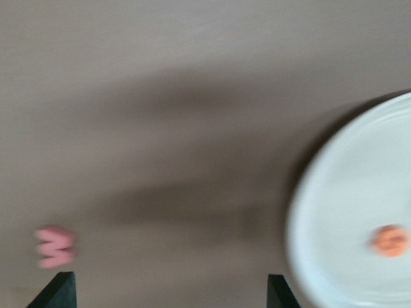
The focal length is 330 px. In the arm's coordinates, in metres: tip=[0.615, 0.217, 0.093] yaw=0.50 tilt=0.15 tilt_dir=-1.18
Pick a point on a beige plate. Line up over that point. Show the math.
Beige plate: pixel (345, 295)
Going straight down, the gripper lands at: (182, 205)
Error right in the image ≈ 0.132 m
Error up in the image ≈ -0.075 m
Image right, in the arm's axes = (cos(yaw), sin(yaw)) = (cos(0.50), sin(0.50)) = (0.878, 0.479)
Image up, in the arm's axes = (-sin(yaw), cos(yaw)) = (-0.479, 0.878)
Move = error right * image right + error up * image up = 0.132 * (0.878, 0.479) + (-0.075) * (-0.479, 0.878) = (0.152, -0.003) m
Target = tip + move = (0.615, 0.217) + (0.152, -0.003) = (0.767, 0.214) m
Distance to move = sqrt(0.152^2 + (-0.003)^2) = 0.152 m
Already lined up (within 0.02 m)? 0.152 >= 0.02, so no
